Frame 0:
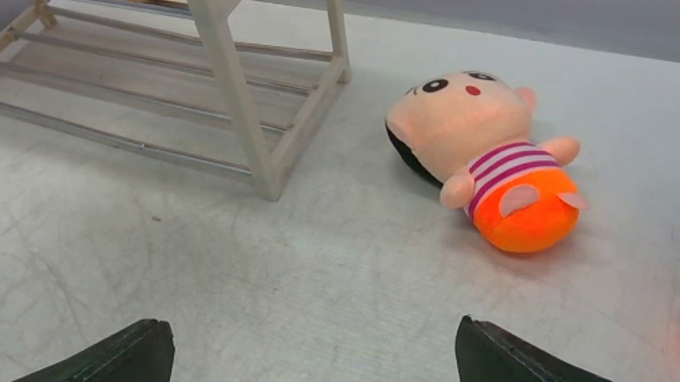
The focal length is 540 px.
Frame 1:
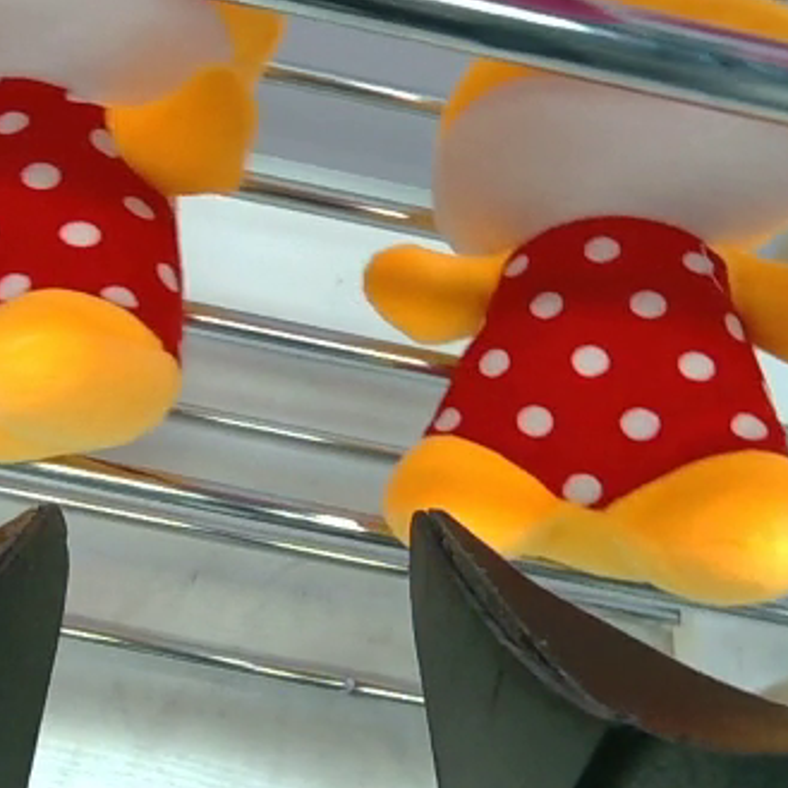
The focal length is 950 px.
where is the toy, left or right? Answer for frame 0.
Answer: Right
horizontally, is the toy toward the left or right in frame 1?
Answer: Left
